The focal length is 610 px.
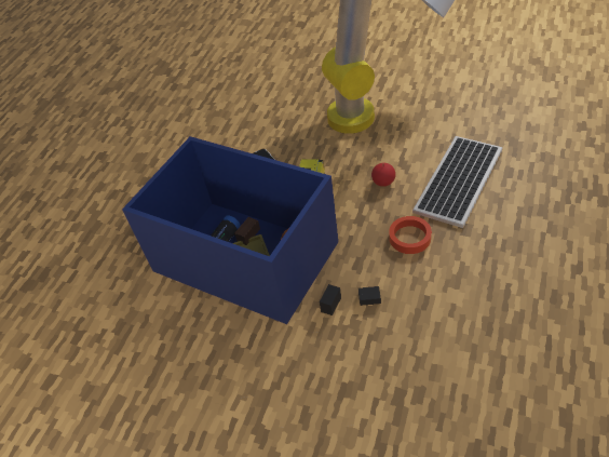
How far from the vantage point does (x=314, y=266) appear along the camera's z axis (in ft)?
4.527

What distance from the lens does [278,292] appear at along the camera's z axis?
124.4 cm

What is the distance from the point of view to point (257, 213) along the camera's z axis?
1.537 m

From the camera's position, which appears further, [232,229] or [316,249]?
[232,229]

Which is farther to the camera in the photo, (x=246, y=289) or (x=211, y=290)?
(x=211, y=290)

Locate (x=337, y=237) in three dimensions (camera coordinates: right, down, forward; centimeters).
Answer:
(7.9, 2.1, 145.8)

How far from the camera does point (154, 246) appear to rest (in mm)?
1374

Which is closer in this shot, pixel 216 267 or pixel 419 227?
pixel 216 267

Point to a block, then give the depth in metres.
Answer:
(329,299), 1.315 metres

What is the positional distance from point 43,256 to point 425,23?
1427 millimetres

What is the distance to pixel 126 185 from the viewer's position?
1.705 meters

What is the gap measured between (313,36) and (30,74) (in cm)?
100.5

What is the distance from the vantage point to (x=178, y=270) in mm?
1404

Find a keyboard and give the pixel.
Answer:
(458, 182)

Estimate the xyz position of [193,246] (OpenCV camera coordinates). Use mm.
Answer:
(-234, 39, 1281)

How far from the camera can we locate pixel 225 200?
156.8cm

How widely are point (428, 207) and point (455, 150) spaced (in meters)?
0.222

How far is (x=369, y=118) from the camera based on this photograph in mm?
1729

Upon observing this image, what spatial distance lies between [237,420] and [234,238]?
48.7 centimetres
